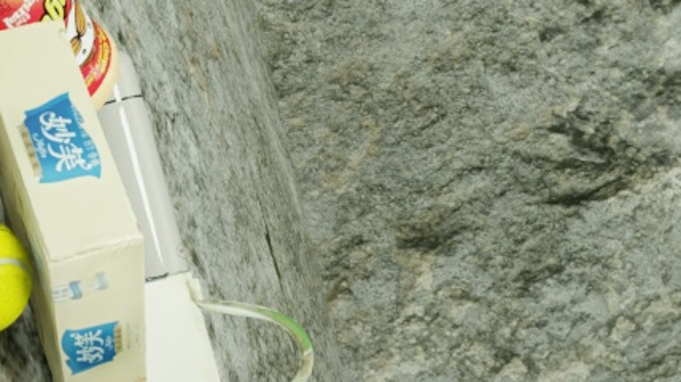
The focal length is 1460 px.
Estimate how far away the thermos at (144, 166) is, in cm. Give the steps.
Edge pixels: (116, 53), (181, 272)
Physical size across the view: about 20.0 cm
Size in pixels = sqrt((181 - 116)^2 + (272 - 53)^2) = 228 px
Distance = focal length * physical size / size in pixels = 1460 * 20.0 / 228 = 128.1 cm
